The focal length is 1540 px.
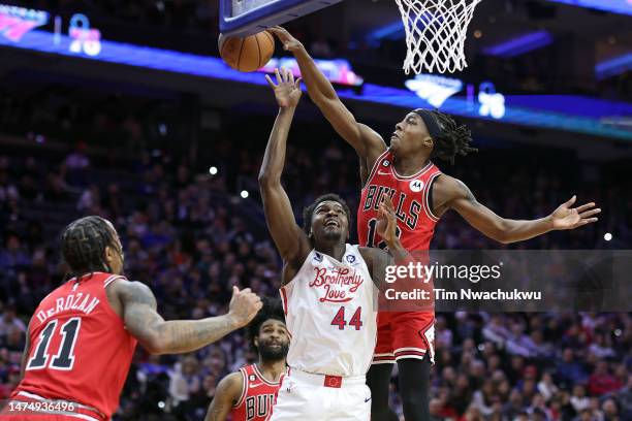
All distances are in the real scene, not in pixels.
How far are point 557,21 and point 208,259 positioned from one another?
16332mm

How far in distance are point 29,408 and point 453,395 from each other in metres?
13.8

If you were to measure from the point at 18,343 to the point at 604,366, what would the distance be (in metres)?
9.24

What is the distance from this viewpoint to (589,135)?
119ft

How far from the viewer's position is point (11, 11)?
26180 mm

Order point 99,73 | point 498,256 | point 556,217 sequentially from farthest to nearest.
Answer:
point 99,73
point 498,256
point 556,217

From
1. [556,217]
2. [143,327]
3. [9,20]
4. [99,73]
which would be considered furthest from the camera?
[99,73]

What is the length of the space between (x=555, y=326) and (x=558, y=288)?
1221 centimetres

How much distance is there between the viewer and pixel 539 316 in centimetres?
2625

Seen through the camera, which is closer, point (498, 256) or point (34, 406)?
point (34, 406)

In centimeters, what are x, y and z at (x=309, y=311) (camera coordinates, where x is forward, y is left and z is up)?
(857, 4, -56)

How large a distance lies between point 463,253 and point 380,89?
1947 cm

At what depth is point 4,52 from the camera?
30108mm

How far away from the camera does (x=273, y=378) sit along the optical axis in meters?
10.4

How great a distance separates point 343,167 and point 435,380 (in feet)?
44.3

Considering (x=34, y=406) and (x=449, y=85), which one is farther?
(x=449, y=85)

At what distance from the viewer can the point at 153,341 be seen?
6674 mm

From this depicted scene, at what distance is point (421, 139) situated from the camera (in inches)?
379

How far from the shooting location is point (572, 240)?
3234 centimetres

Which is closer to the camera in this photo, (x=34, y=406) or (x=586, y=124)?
(x=34, y=406)

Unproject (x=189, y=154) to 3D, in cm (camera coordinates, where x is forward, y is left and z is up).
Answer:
(3425, 281, 125)

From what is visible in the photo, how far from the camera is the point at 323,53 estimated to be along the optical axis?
101ft

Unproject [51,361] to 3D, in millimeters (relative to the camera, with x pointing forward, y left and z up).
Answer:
(6845, 1177, -672)
